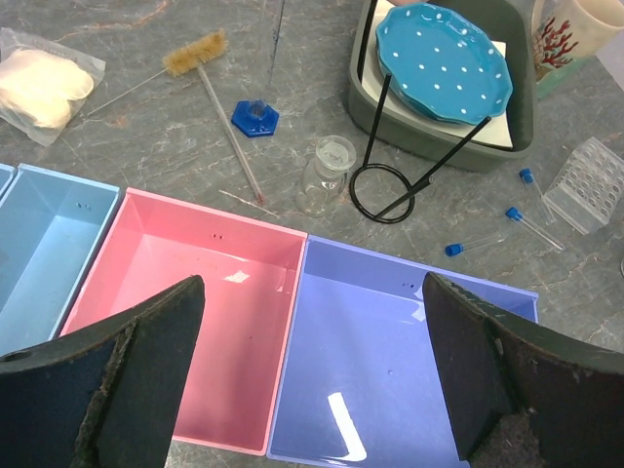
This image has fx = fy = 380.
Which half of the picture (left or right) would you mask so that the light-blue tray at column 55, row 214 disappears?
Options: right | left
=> left
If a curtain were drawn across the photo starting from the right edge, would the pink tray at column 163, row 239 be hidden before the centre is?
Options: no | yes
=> no
